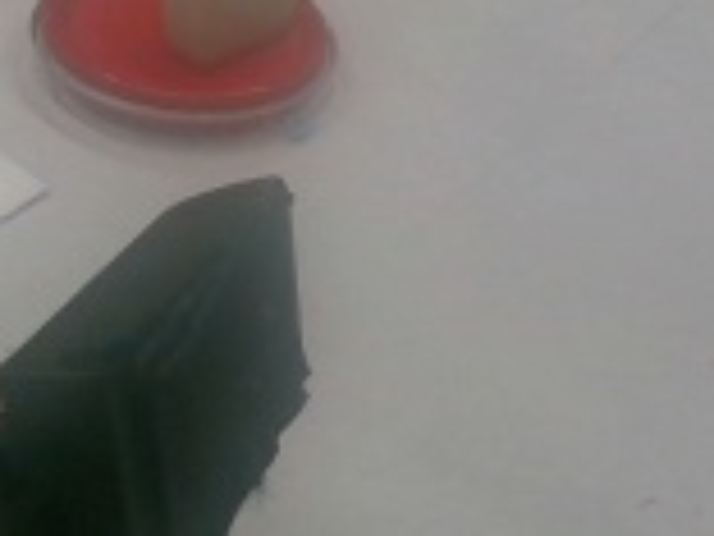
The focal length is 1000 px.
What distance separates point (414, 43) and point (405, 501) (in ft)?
0.555

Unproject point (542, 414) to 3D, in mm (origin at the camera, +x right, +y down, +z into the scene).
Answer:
(42, 33, 225)

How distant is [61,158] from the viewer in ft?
0.867

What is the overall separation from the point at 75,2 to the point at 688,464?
0.669 ft

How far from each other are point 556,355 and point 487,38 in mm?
137

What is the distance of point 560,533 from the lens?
0.670 ft

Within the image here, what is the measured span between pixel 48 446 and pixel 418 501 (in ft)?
0.480

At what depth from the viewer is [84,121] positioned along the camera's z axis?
27.5cm

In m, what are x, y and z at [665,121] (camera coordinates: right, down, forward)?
(0.102, -0.048, 0.316)

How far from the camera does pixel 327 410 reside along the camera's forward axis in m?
0.220

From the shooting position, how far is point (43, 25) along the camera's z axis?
280mm

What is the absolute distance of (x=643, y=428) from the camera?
8.87 inches

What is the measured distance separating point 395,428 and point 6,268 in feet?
0.304

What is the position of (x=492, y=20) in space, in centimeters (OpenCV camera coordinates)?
(4.7, -8.7, 34.4)

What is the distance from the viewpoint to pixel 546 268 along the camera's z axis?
0.850 feet

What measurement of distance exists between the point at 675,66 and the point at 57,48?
202 millimetres

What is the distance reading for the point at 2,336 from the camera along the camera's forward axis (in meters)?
0.224

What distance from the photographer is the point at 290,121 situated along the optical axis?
0.287m
